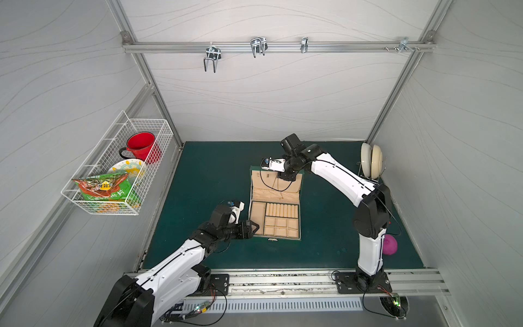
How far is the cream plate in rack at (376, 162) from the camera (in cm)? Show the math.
Opposite edges: (376, 145), (376, 178)
True size ≈ 16.3 cm
Size in pixels = 178 - 145 = 33 px
Focal length ≈ 200 px
Distance from the camera = focal length * true size / size in pixels = 200 * 16.3 / 33 = 98.8 cm
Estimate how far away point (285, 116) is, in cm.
113.9
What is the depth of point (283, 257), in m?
0.81
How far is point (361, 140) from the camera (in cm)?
128.0
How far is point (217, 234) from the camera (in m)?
0.65
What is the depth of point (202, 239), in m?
0.61
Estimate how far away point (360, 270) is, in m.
0.67
